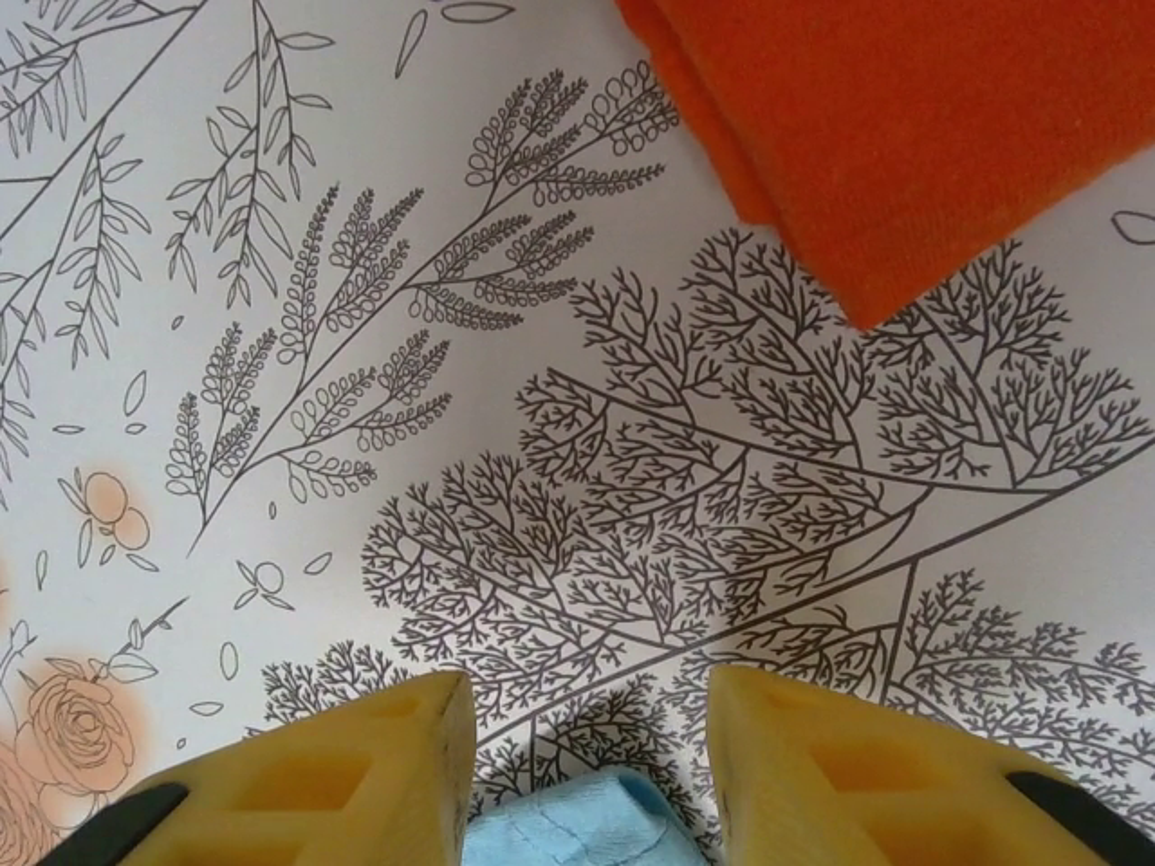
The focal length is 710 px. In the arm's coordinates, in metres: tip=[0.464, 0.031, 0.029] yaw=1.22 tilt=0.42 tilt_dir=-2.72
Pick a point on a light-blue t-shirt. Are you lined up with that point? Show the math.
Light-blue t-shirt: pixel (578, 821)
Where the gripper would land: (616, 658)
Error right in the image ≈ -0.005 m
Error up in the image ≈ -0.025 m
Image right, in the arm's axes = (cos(yaw), sin(yaw)) = (cos(1.22), sin(1.22)) = (0.344, 0.939)
Image up, in the arm's axes = (-sin(yaw), cos(yaw)) = (-0.939, 0.344)
Move = error right × image right + error up × image up = -0.005 × (0.344, 0.939) + (-0.025) × (-0.939, 0.344) = (0.022, -0.013) m
Goal = tip + move = (0.464, 0.031) + (0.022, -0.013) = (0.486, 0.018) m
Length of the move = √(0.022² + (-0.013)²) = 0.026 m
Lined up (within 0.02 m)? 0.026 ≥ 0.02, so no
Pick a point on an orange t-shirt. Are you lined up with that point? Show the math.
Orange t-shirt: pixel (903, 128)
Where the gripper would land: (616, 658)
Error right in the image ≈ 0.034 m
Error up in the image ≈ 0.066 m
Image right, in the arm's axes = (cos(yaw), sin(yaw)) = (cos(1.22), sin(1.22)) = (0.344, 0.939)
Image up, in the arm's axes = (-sin(yaw), cos(yaw)) = (-0.939, 0.344)
Move = error right × image right + error up × image up = 0.034 × (0.344, 0.939) + 0.066 × (-0.939, 0.344) = (-0.050, 0.055) m
Goal = tip + move = (0.464, 0.031) + (-0.050, 0.055) = (0.414, 0.086) m
Length of the move = √((-0.050)² + 0.055²) = 0.074 m
Lined up (within 0.02 m)? 0.074 ≥ 0.02, so no
